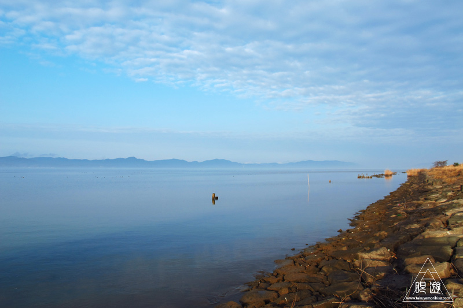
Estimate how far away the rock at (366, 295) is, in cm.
668.4
